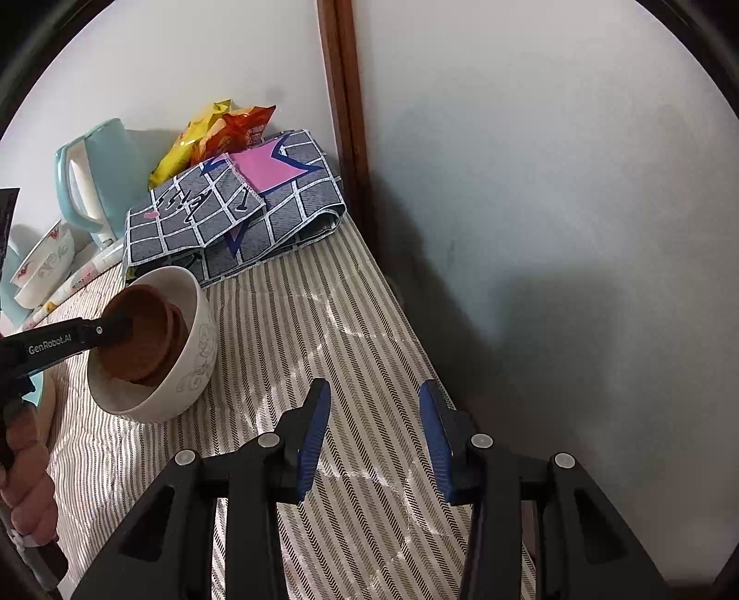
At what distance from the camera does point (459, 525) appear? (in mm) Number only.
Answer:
127
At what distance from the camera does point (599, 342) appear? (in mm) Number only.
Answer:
164
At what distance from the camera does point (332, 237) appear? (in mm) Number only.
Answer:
275
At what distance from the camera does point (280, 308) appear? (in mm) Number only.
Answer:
226
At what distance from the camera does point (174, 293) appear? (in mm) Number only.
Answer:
187
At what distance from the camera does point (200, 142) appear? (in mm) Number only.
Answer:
274
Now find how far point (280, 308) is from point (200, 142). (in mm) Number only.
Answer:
274
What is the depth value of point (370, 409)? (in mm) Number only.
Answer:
174
